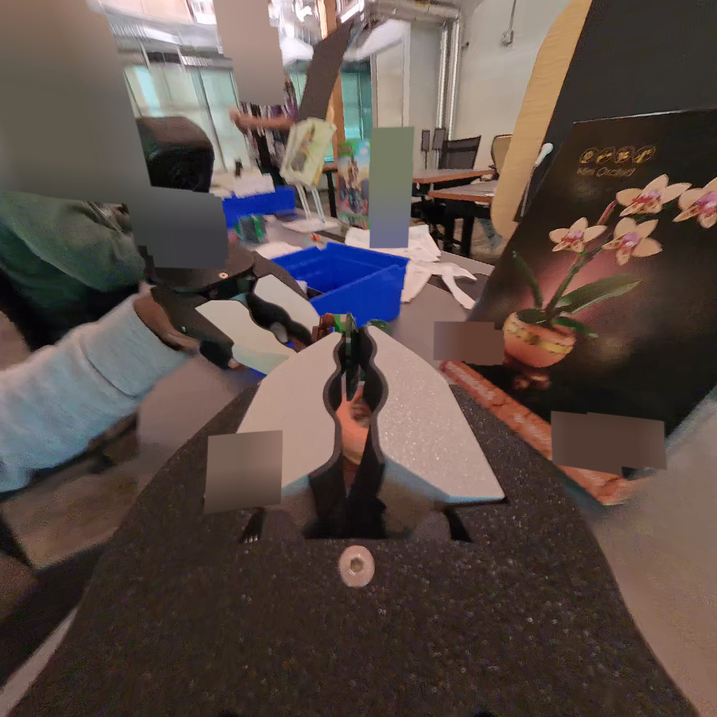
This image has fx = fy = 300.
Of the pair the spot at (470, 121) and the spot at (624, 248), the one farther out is the spot at (470, 121).
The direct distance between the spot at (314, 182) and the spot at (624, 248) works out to 0.993 metres.
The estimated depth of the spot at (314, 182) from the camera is 1.006 metres.
